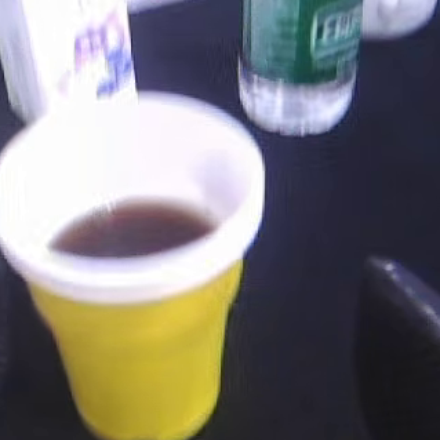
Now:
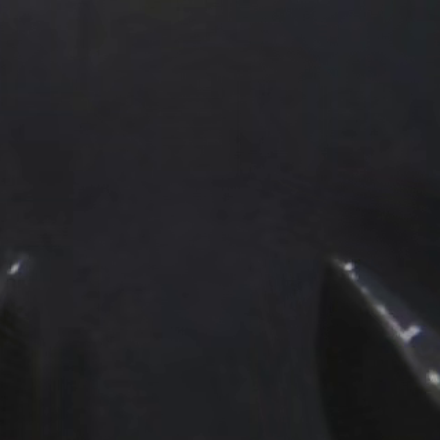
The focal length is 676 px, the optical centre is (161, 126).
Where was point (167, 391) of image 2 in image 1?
out of view
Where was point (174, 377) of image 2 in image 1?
out of view
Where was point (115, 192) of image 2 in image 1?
out of view
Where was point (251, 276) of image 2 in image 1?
out of view
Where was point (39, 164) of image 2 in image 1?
out of view
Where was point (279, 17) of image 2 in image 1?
out of view
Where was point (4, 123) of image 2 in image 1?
out of view
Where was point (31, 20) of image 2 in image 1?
out of view
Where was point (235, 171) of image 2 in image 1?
out of view
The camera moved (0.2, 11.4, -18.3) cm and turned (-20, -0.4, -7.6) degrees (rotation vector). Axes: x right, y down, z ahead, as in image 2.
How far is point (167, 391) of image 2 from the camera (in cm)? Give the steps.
Same point in image 1: out of view, so can't triangulate
Depth by eye ≈ 26.2 cm
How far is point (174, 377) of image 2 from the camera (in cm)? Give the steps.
Same point in image 1: out of view, so can't triangulate
Depth by eye ≈ 26.4 cm
